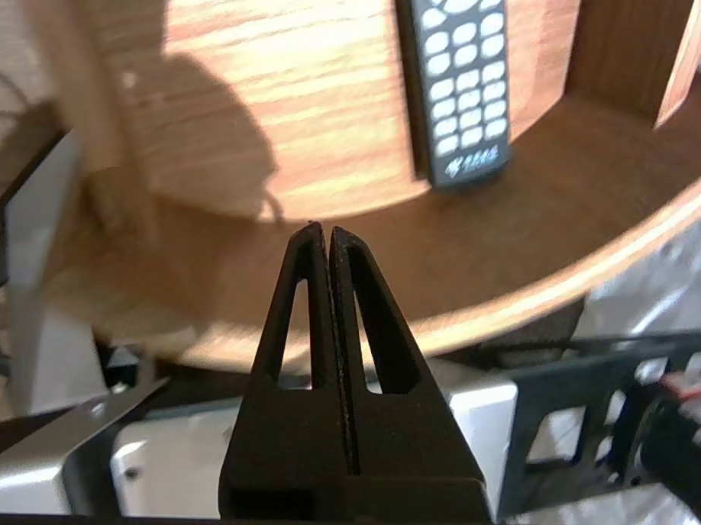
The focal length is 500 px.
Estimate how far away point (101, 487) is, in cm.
31.8
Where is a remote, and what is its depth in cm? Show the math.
Location: (450, 7)
Endpoints: (404, 82), (507, 79)
Size in the image = √((507 - 404)² + (82 - 79)²) = 103 px
Actual size ≈ 5.3 cm
Depth = focal length · actual size / size in the image = 500 · 5.3 / 103 = 25.7 cm
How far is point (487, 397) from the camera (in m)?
0.340
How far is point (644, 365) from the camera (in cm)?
39.2
